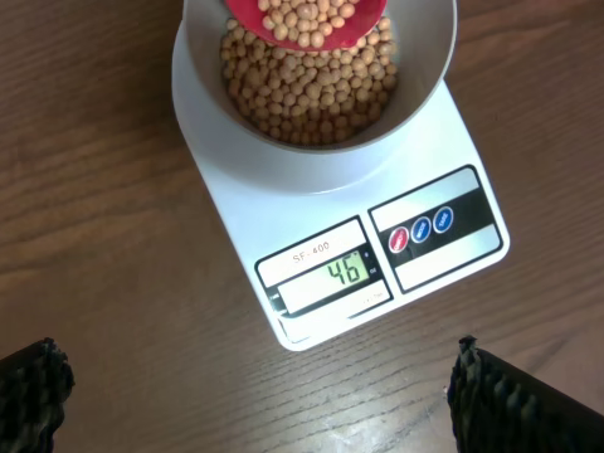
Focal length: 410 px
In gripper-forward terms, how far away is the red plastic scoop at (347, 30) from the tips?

11.6cm

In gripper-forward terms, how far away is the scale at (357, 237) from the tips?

14.2cm

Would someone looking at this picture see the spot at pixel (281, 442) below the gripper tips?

Yep

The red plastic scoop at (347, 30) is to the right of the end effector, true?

Yep

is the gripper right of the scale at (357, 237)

Nope

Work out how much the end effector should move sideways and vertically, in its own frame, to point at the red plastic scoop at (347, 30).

Right 3.6cm and up 7.1cm

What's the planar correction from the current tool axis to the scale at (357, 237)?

Right 5.6cm and down 3.9cm

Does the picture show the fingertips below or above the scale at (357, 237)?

Below

